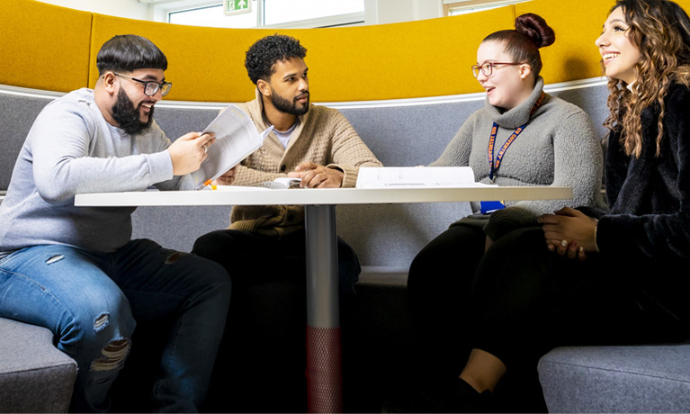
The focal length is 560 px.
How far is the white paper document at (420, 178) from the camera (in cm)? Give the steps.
Opposite edges: (355, 186), (484, 184)
Real size ~ 20.7 cm
Size in the image = sqrt((484 - 355)**2 + (186 - 184)**2) = 129 px
Depth = focal length * real size / size in the image = 560 * 20.7 / 129 = 89.9 cm
